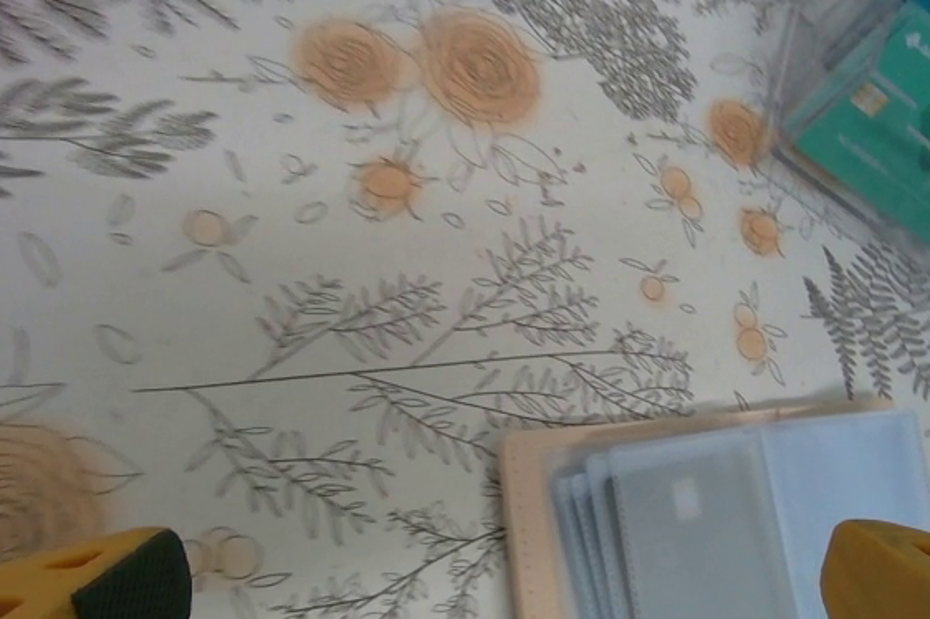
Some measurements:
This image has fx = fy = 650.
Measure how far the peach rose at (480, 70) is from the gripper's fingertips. Around 158mm
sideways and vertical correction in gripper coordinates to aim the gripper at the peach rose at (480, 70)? Left by 6mm, up by 54mm
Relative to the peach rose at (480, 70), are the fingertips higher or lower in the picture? Lower
